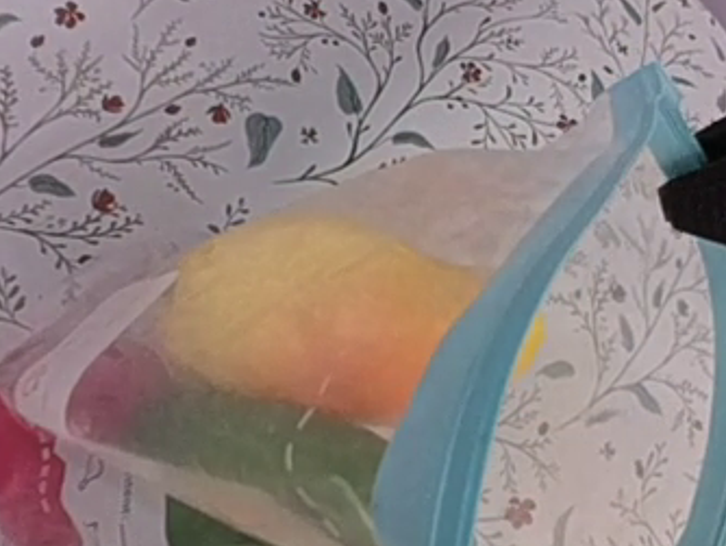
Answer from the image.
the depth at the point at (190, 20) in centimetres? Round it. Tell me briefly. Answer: It's 39 cm away.
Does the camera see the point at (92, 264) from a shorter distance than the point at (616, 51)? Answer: Yes
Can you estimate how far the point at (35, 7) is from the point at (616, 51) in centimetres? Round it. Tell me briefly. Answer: Roughly 40 cm.
